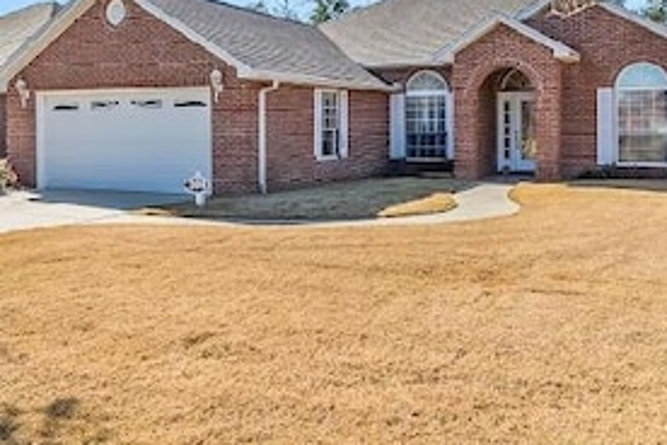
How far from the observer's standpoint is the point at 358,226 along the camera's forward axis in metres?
12.8

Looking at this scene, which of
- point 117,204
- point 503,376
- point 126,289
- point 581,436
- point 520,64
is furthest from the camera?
point 520,64

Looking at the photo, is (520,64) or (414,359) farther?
(520,64)

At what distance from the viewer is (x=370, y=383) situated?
18.3 ft

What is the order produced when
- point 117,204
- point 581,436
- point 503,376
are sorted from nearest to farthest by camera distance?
point 581,436, point 503,376, point 117,204

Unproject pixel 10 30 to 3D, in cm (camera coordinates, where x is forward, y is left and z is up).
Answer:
(3112, 1251, 750)

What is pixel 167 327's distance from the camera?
702cm

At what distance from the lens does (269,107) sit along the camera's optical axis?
17628 mm

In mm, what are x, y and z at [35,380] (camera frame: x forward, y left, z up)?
(5736, 2011, -1041)

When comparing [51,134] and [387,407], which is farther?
[51,134]

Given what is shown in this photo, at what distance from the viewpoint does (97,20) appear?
18.5m

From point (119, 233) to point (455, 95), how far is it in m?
11.0

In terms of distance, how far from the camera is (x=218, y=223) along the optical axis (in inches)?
535

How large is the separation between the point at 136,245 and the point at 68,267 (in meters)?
1.53

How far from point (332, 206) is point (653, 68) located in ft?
31.5

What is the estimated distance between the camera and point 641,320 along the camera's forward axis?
276 inches

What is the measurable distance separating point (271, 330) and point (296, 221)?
22.8 ft

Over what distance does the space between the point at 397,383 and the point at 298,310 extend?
2.06 m

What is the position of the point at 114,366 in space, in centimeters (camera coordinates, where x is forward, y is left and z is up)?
(602, 155, -99)

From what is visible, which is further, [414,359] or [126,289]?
[126,289]

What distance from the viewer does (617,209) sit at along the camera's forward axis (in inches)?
567

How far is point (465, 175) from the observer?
20.8 meters

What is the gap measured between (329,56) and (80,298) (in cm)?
1498
